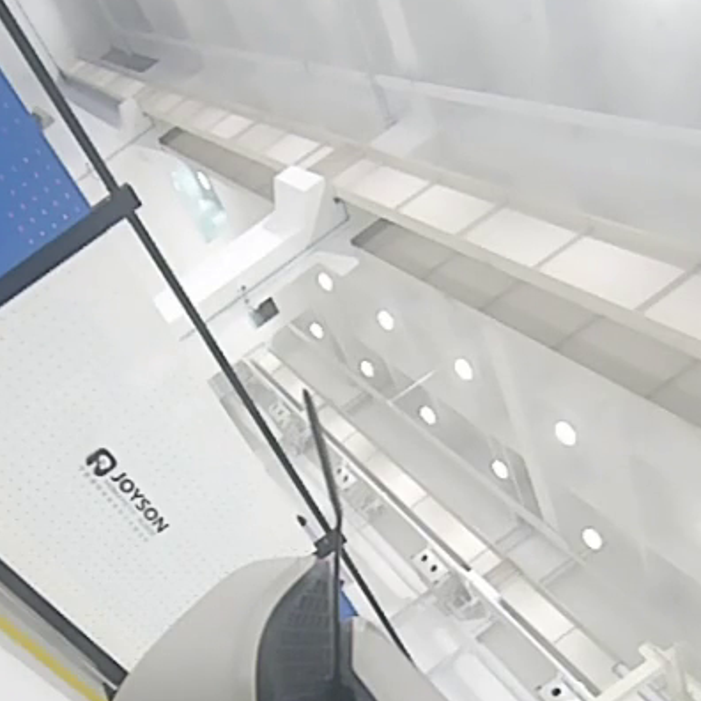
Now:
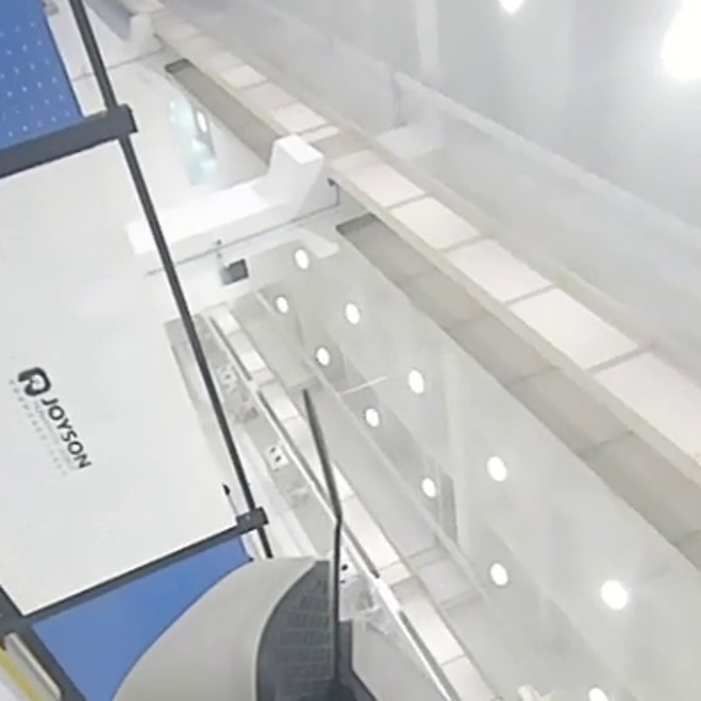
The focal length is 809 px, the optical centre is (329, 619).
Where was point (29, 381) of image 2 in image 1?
[96, 463]
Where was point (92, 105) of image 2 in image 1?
[97, 194]
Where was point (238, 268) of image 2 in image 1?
[266, 307]
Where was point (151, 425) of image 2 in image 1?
[221, 476]
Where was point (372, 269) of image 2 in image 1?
[395, 272]
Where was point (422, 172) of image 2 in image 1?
[422, 164]
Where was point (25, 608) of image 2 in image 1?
[130, 670]
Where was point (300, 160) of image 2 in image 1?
[302, 188]
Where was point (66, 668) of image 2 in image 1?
out of view
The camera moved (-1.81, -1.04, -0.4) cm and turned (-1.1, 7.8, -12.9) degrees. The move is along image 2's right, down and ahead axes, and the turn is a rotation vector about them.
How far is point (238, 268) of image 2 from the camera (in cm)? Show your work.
Match in image 1: (266, 307)
Lens distortion: small
Without the rotation = (266, 307) rotated by (1.1, -7.8, 12.9) degrees = (229, 266)
Shift in x = 229 - 238 = -9 px, too small to triangulate
Estimated depth ~ 696.0 cm
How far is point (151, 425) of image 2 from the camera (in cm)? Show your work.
Match in image 1: (221, 476)
Lens distortion: small
Without the rotation = (221, 476) rotated by (1.1, -7.8, 12.9) degrees = (144, 422)
Shift in x = 144 - 151 = -7 px, too small to triangulate
Estimated depth ~ 261.6 cm
